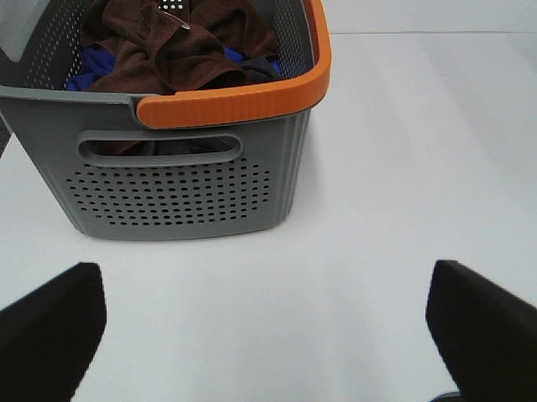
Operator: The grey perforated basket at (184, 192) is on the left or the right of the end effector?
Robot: left
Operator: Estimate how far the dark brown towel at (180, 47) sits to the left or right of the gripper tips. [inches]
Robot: left: 3.2 inches
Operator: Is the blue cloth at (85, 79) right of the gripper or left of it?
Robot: left
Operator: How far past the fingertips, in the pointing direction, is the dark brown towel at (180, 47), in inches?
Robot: 13.3 inches
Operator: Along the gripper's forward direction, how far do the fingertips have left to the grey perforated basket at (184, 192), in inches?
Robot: 9.1 inches
